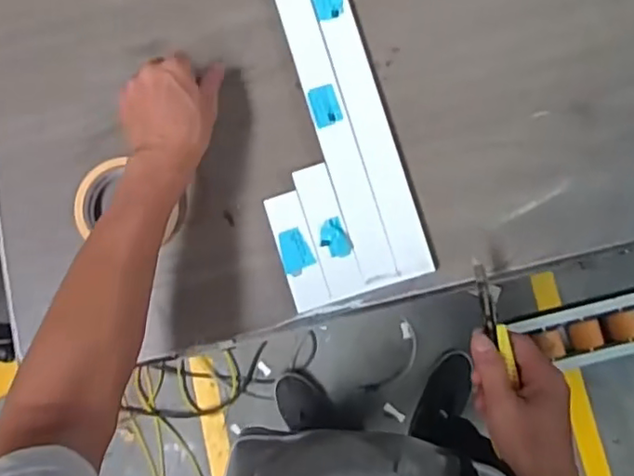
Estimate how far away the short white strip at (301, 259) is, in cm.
58.0
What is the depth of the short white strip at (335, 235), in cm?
58.0
